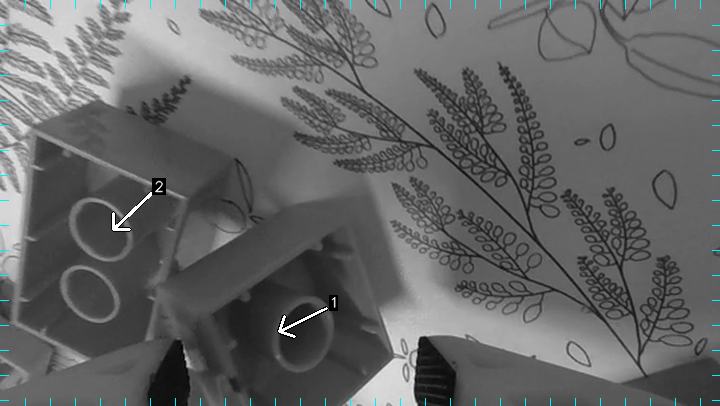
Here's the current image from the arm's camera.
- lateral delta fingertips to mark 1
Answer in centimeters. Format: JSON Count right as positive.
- {"right_cm": -0.4}
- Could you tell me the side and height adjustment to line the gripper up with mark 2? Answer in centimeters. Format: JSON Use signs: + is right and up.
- {"right_cm": -3.6, "up_cm": 1.8}
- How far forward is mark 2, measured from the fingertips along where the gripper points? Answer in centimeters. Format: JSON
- {"value_cm": 1.6}
